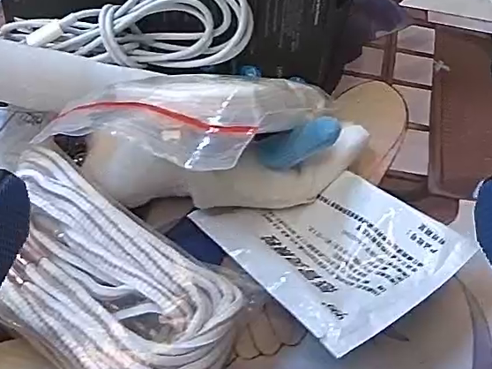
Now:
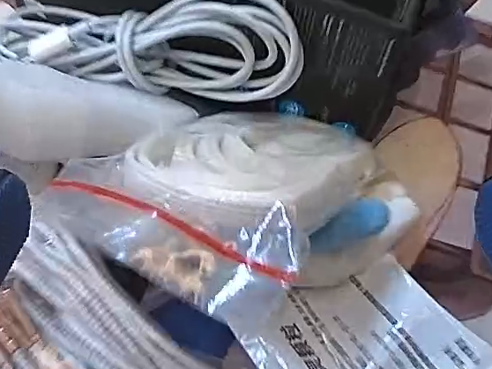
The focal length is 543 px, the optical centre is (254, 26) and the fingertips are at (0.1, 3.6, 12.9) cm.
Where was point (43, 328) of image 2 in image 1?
[51, 249]
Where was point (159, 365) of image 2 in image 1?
[157, 262]
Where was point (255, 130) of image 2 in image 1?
[219, 83]
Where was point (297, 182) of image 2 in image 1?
[257, 113]
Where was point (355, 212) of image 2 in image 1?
[309, 127]
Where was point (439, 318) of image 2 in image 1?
[403, 212]
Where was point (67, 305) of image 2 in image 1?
[72, 222]
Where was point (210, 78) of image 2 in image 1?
[177, 50]
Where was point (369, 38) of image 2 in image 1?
out of view
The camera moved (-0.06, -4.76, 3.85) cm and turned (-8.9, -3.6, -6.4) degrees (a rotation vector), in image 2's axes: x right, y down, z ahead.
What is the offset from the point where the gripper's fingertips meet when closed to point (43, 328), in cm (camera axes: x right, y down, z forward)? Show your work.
Match in image 1: (51, 249)
Lens distortion: too large to triangulate
Estimated depth ≈ 12.8 cm
Right of the camera ≈ -6.0 cm
Down from the camera ≈ 8.6 cm
From the fingertips = (right, down, depth) - fingertips = (-6.0, 8.6, 12.8) - (0.1, 3.6, 12.9) = (-6.1, 5.0, -0.1) cm
Between the fingers? no
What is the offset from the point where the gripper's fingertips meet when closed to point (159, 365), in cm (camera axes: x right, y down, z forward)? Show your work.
Match in image 1: (157, 262)
Lens distortion: too large to triangulate
Estimated depth ≈ 12.3 cm
Right of the camera ≈ -2.5 cm
Down from the camera ≈ 9.1 cm
From the fingertips = (right, down, depth) - fingertips = (-2.5, 9.1, 12.3) - (0.1, 3.6, 12.9) = (-2.6, 5.5, -0.6) cm
Between the fingers? no
